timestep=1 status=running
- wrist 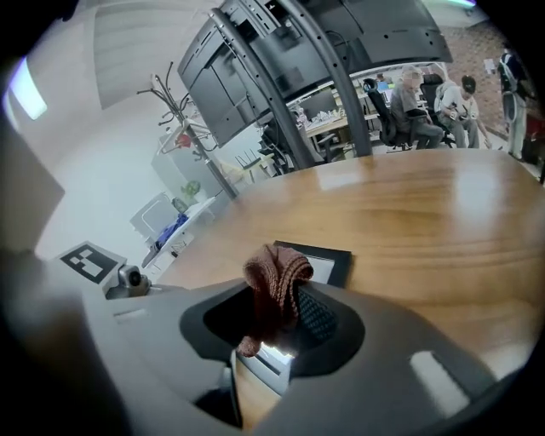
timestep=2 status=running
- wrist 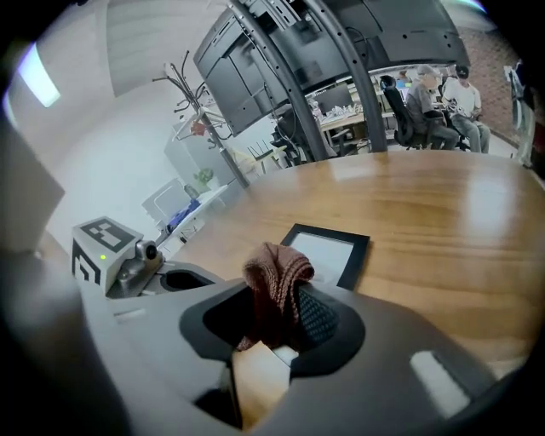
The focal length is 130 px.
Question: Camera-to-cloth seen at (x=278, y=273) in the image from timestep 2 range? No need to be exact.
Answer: 91 mm from the camera.

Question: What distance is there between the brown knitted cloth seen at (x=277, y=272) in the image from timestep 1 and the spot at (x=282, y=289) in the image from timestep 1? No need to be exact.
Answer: 13 mm

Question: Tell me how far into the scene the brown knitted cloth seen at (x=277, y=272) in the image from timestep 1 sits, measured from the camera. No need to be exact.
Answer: Its depth is about 89 mm.

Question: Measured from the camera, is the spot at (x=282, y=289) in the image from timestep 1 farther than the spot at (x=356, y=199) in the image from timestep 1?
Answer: no

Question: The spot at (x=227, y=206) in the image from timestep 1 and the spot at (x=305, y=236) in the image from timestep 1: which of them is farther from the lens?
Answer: The spot at (x=227, y=206) in the image from timestep 1, I'd say.

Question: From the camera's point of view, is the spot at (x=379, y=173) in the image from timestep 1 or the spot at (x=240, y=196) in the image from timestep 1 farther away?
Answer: I think the spot at (x=240, y=196) in the image from timestep 1.

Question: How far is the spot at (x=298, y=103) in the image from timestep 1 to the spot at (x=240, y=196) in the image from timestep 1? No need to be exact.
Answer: Roughly 2592 mm in a straight line.

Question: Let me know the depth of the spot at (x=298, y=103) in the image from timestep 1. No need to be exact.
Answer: It's 2002 mm away.

